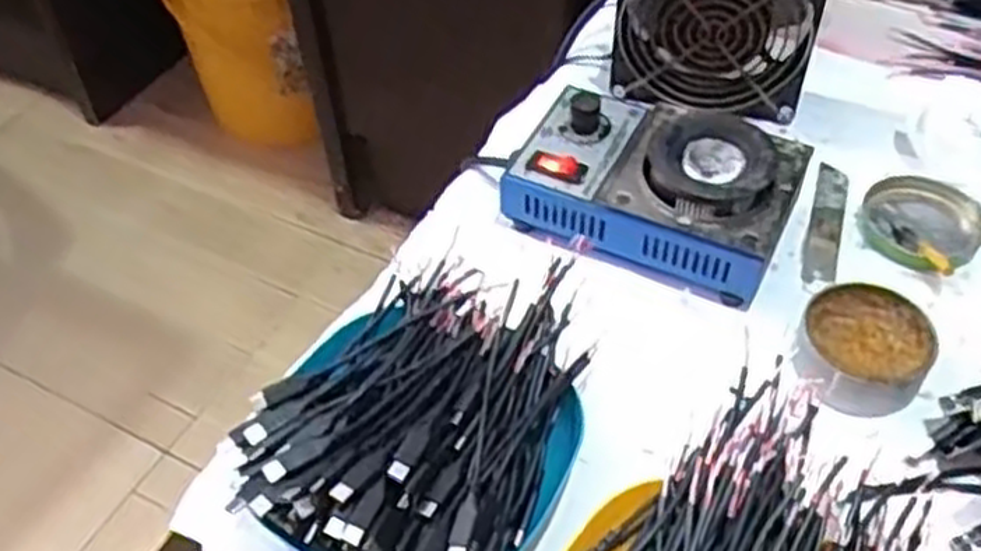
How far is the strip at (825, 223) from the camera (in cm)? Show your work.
Endpoints: (828, 164), (810, 284)
Real size ≈ 7.0 cm
Size in the image = √((828 - 810)² + (284 - 164)²) = 121 px
Focal length ≈ 980 px
Distance = focal length × real size / size in the image = 980 × 7.0 / 121 = 56.7 cm
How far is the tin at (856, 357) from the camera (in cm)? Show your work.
Endpoints: (794, 349), (938, 349)
Real size ≈ 7.2 cm
Size in the image = 938 - 794 = 144 px
Distance = focal length × real size / size in the image = 980 × 7.2 / 144 = 49.0 cm
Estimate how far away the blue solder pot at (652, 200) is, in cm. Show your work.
Endpoints: (531, 133), (784, 230)
Real size ≈ 15.2 cm
Size in the image = √((784 - 531)² + (230 - 133)²) = 271 px
Distance = focal length × real size / size in the image = 980 × 15.2 / 271 = 55.0 cm
